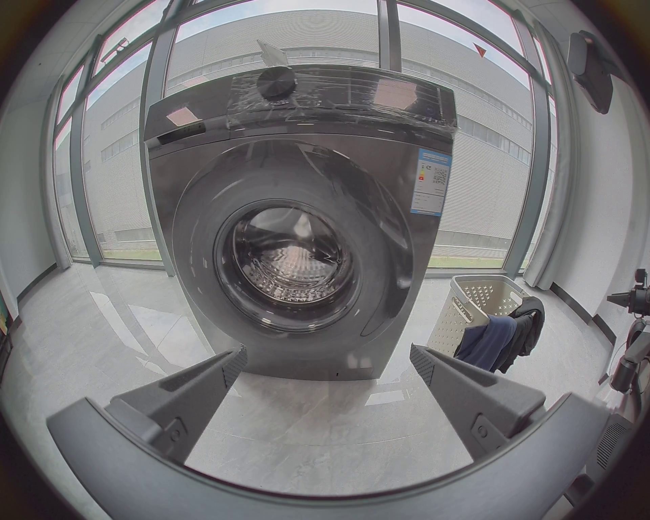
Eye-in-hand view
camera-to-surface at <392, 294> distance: 37 cm
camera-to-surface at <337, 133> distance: 23 cm
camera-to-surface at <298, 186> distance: 27 cm
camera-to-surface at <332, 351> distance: 46 cm
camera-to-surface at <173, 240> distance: 30 cm
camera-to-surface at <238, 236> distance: 33 cm
